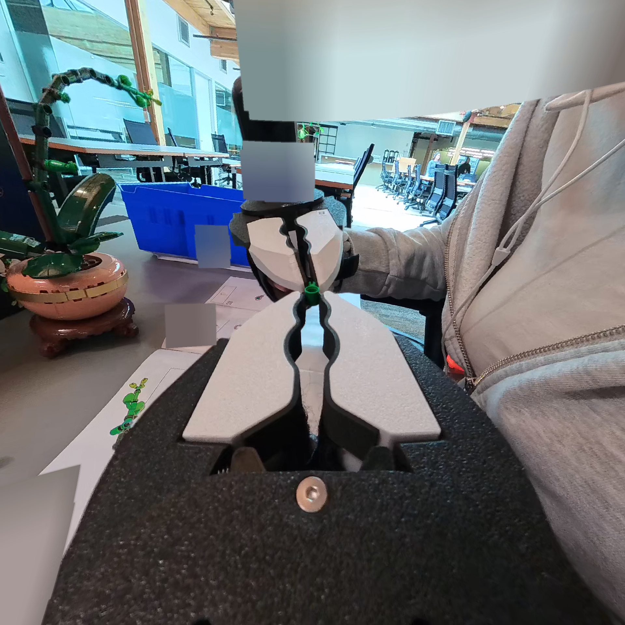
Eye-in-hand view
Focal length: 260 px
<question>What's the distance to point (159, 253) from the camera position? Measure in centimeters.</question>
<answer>44.8</answer>
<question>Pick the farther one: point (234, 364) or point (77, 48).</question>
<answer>point (77, 48)</answer>
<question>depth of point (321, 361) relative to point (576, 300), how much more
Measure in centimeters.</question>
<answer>11.2</answer>
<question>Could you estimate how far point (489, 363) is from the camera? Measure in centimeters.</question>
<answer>20.0</answer>
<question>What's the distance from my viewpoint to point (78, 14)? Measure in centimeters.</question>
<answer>344.4</answer>
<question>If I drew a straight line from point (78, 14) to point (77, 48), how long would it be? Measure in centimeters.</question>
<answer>37.2</answer>
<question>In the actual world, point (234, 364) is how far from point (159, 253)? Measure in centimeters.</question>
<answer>44.9</answer>
